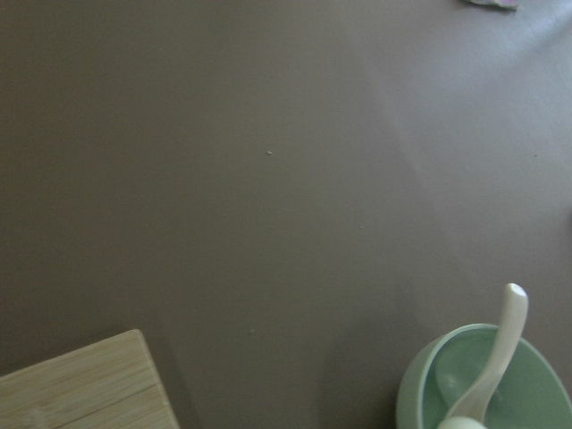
quick check: the point at (x=96, y=396) or the point at (x=487, y=349) closer to cam?
=> the point at (x=96, y=396)
quick check: the point at (x=499, y=264) or the point at (x=359, y=332) closer to cam?
=> the point at (x=359, y=332)
quick check: the point at (x=19, y=388) or the point at (x=407, y=236) closer to cam?
=> the point at (x=19, y=388)
Could you tell me how far apart the point at (x=19, y=388) and the point at (x=321, y=69) really are? Use centimetres.
=> 33.9 centimetres
What's the depth of the point at (x=321, y=69) in this frame? Use centimetres.
=> 39.6 centimetres
how far the point at (x=407, y=236) from the point at (x=96, y=396)
Use centimetres.
=> 26.3 centimetres
